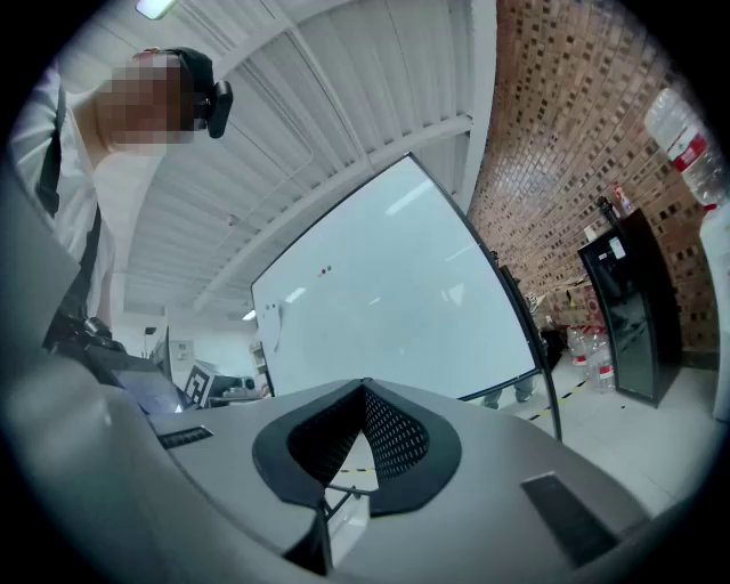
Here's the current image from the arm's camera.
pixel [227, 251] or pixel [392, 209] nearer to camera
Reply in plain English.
Pixel [392, 209].
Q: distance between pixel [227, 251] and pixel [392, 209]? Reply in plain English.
~2.77 m
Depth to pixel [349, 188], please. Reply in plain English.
Estimated at 1.93 m.
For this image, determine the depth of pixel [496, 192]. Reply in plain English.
Looks like 1.67 m.
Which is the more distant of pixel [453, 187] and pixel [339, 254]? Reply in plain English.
Pixel [453, 187] is deeper.
